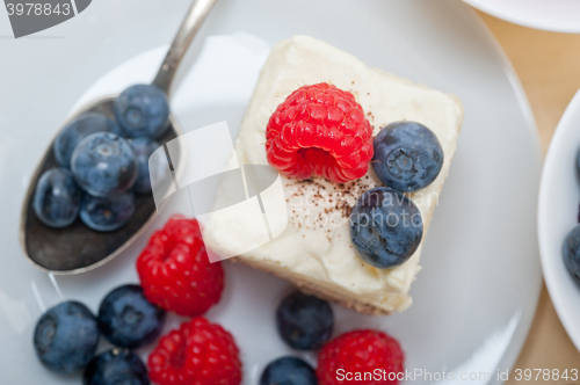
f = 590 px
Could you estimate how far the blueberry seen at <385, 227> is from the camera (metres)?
around 0.121 metres
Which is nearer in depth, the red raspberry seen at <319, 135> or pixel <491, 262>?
the red raspberry seen at <319, 135>
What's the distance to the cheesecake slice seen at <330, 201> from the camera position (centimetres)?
around 13.5 centimetres
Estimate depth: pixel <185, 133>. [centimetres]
around 15.9 centimetres
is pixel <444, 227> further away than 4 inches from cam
yes
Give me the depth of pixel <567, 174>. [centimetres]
around 13.7 centimetres
